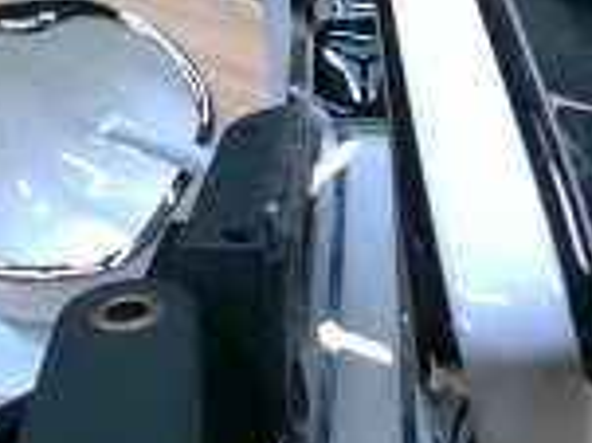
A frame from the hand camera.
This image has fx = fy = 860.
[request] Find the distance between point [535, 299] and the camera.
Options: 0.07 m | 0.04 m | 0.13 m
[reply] 0.07 m
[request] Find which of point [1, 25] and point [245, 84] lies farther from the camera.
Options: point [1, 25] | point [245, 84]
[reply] point [245, 84]
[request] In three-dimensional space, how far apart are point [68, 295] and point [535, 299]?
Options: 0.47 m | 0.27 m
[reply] 0.27 m
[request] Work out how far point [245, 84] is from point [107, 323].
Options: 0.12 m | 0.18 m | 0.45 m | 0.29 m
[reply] 0.45 m
